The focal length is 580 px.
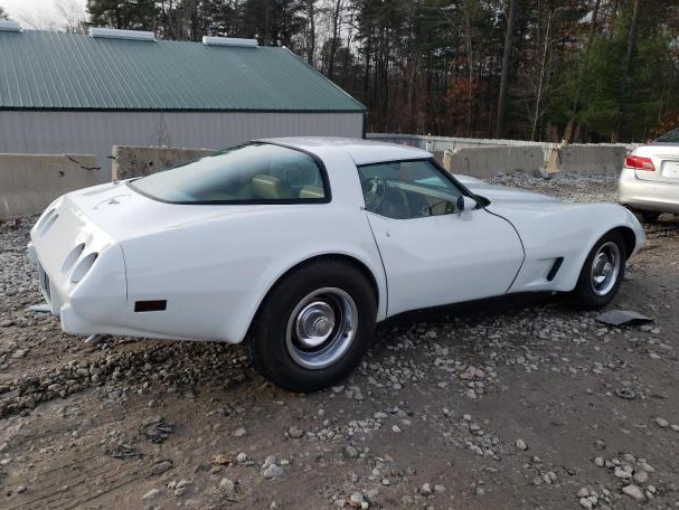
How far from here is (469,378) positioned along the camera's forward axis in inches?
138

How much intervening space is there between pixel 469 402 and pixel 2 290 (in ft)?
12.4

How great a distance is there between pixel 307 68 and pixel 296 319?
2184 cm

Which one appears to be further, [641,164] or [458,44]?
[458,44]

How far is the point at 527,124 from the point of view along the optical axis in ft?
132

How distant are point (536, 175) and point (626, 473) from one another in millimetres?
10997

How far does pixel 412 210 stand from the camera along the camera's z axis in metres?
3.56

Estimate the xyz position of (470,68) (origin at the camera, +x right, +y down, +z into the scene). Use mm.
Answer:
(9460, -13454, 41668)

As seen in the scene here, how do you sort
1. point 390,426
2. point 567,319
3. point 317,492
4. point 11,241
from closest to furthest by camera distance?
point 317,492
point 390,426
point 567,319
point 11,241

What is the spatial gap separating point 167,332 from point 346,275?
3.16ft

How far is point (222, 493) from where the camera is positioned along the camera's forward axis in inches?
95.6

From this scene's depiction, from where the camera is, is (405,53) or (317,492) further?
(405,53)

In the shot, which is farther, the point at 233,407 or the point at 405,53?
the point at 405,53

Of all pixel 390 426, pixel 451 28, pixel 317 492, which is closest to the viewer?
pixel 317 492

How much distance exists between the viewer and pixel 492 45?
41223 millimetres

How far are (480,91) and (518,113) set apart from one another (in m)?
4.08

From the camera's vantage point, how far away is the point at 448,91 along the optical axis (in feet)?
143

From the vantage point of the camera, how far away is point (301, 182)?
10.9ft

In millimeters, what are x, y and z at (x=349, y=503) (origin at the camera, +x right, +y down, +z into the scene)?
(42, 1042, 2410)

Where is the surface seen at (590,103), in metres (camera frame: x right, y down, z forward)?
(13.77, -8.33, 31.61)

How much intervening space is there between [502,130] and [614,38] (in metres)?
8.78

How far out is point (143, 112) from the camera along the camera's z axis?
58.6ft

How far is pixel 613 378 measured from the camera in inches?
142
